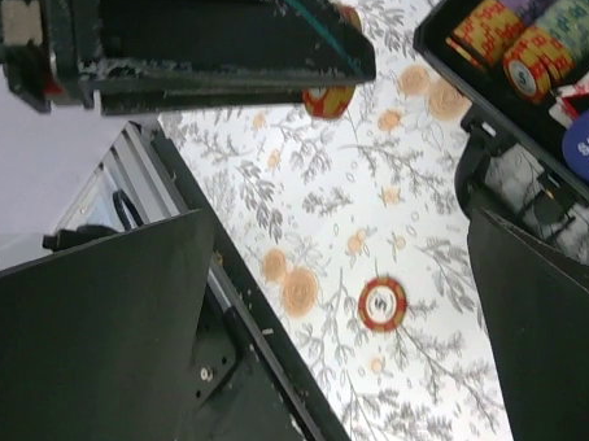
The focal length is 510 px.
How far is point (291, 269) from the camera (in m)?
0.44
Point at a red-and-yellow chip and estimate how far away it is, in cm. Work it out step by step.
Position in the image: (383, 305)
Opposite edges: (382, 276), (382, 331)
Size in the image = 331 - 276 = 55 px
True size ≈ 3.9 cm
Depth = focal length × true size / size in the image = 510 × 3.9 / 55 = 36.2 cm
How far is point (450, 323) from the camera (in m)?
0.34
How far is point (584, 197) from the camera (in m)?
0.27
